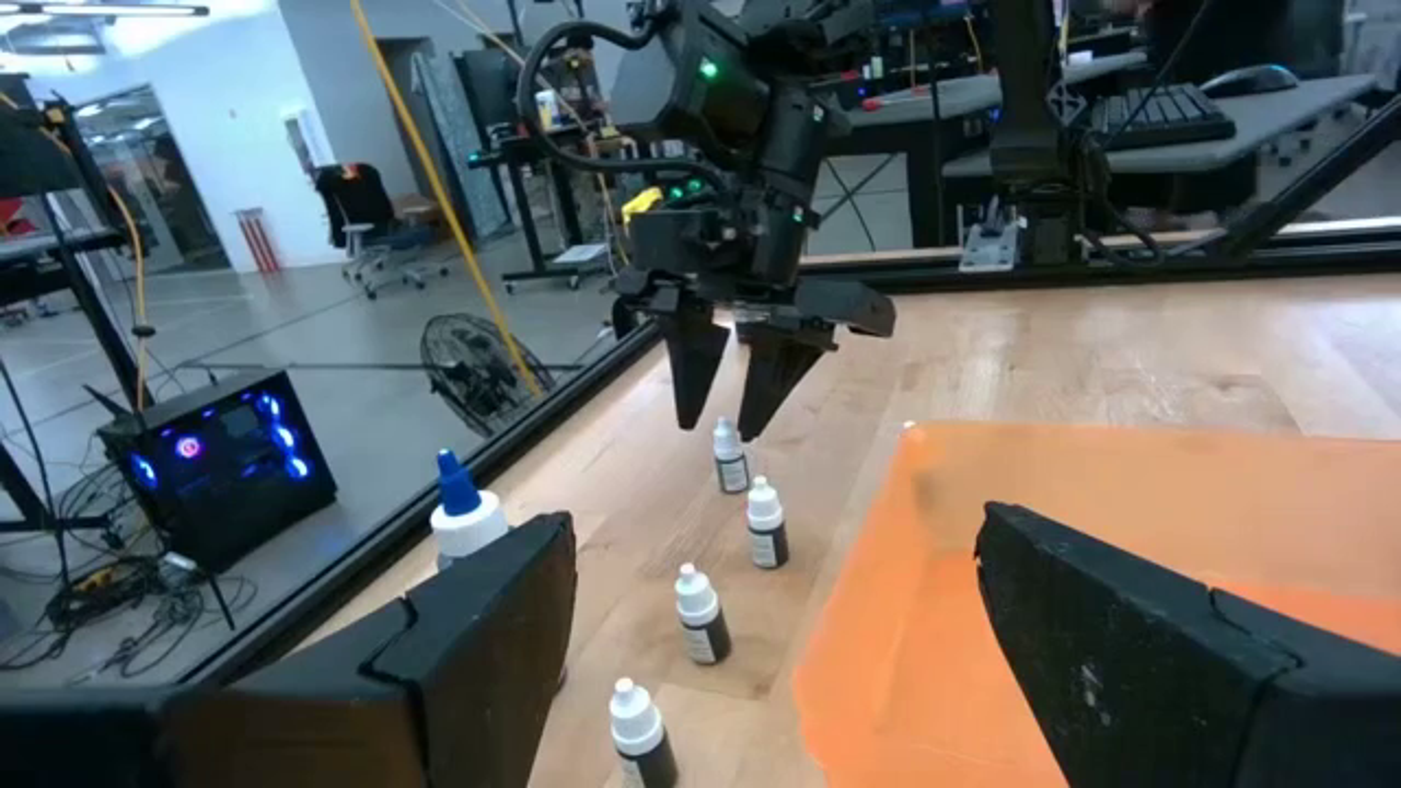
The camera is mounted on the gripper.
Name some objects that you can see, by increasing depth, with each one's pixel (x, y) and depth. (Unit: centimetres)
1. small white dropper bottle: [640, 738]; 24.8 cm
2. white bottle with blue cap: [467, 519]; 27.5 cm
3. orange translucent sheet: [902, 679]; 28.6 cm
4. small white dropper bottle: [708, 638]; 30.5 cm
5. small white dropper bottle: [765, 515]; 35.5 cm
6. black keyboard: [1180, 112]; 88.6 cm
7. gray desk: [1259, 119]; 92.3 cm
8. black floor fan: [467, 362]; 216.1 cm
9. black office chair: [379, 244]; 544.2 cm

